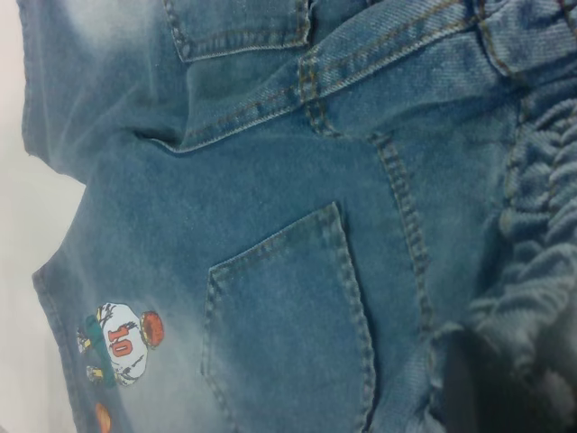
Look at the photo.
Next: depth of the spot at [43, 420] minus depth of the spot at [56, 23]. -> 0.148 m
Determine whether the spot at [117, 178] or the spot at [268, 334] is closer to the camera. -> the spot at [268, 334]
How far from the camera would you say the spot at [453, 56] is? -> 0.215 m
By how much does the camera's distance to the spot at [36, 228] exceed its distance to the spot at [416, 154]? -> 0.338 m
